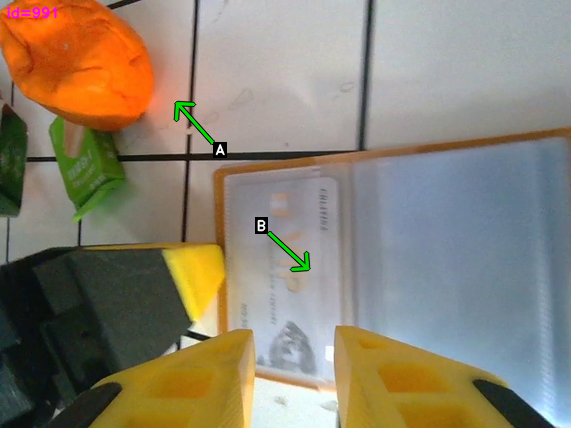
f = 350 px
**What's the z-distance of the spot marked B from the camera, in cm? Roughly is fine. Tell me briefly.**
Depth: 15 cm.

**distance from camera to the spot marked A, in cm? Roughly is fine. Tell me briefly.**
About 20 cm.

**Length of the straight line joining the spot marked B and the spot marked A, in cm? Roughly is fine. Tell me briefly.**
approx 12 cm

